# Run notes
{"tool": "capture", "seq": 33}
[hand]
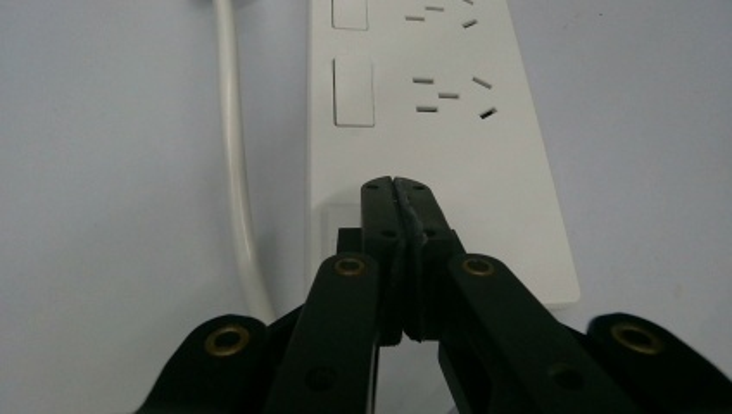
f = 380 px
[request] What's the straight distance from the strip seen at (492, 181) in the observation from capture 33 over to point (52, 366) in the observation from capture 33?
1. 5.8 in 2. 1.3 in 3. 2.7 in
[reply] 1. 5.8 in
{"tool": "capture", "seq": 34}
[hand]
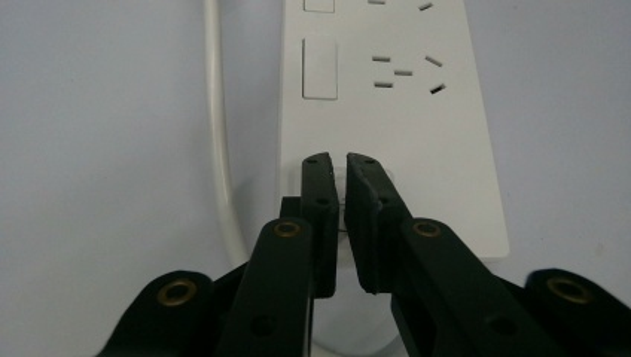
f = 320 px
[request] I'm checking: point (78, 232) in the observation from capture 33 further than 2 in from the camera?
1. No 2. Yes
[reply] 2. Yes
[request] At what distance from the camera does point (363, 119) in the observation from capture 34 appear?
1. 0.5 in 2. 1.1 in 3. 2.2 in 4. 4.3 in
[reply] 4. 4.3 in
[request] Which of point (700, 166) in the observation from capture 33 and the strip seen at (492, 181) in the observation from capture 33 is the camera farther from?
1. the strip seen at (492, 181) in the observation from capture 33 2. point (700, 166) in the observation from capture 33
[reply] 2. point (700, 166) in the observation from capture 33
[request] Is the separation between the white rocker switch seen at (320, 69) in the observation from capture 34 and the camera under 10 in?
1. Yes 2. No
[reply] 1. Yes
